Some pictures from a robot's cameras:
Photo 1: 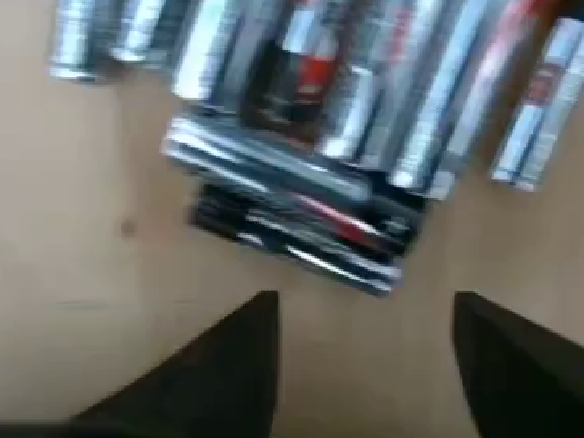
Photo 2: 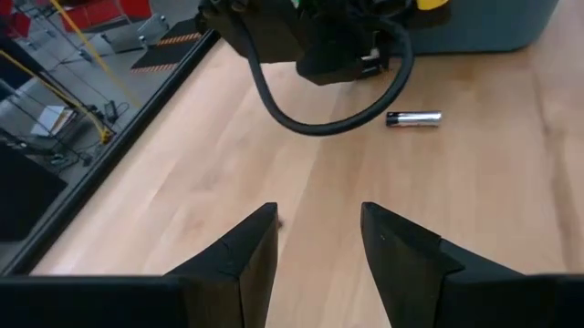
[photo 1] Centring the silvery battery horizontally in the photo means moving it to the right.
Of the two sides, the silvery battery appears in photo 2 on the right.
